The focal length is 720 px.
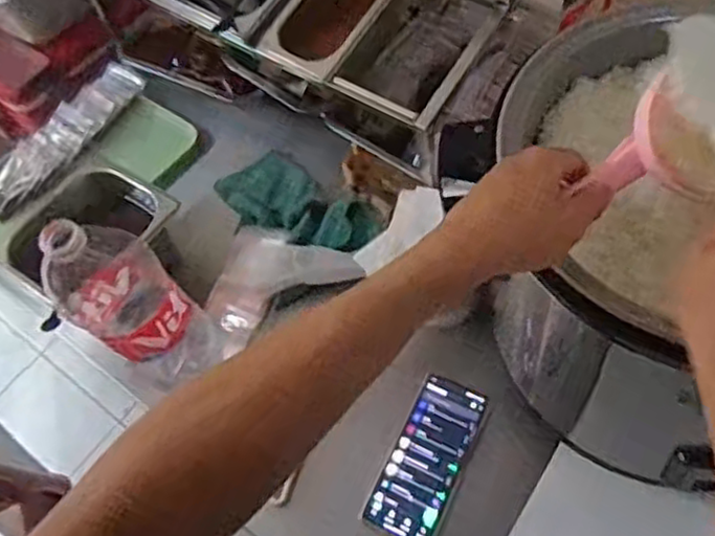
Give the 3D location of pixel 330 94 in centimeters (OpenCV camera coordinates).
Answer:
(-3.4, -23.1, 93.5)

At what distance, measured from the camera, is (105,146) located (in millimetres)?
1061

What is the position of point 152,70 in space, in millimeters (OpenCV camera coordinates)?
(-299, -296, 1071)

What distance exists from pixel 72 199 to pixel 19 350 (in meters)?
1.14

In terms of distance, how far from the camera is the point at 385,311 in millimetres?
424

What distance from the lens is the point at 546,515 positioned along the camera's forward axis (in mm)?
733

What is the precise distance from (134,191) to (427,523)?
0.51 m

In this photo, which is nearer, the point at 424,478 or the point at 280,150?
the point at 424,478

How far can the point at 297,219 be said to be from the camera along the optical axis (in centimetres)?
95.1

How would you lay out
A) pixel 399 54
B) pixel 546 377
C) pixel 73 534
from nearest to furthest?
pixel 73 534 < pixel 546 377 < pixel 399 54

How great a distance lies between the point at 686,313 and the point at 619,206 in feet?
0.82

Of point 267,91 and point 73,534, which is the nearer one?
point 73,534

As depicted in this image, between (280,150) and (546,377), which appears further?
(280,150)

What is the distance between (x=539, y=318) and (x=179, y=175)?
22.81 inches

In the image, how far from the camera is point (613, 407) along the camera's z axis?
2.330 feet

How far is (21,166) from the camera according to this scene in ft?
3.49

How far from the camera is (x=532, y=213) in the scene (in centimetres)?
41.3

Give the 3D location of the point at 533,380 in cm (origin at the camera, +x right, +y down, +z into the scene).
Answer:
(18.4, 11.2, 75.4)

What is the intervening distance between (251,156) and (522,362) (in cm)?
48.2

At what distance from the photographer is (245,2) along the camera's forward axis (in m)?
0.89

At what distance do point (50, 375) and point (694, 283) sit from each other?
5.931ft

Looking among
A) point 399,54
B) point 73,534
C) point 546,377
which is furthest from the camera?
point 399,54

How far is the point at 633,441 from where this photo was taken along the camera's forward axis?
2.289 ft
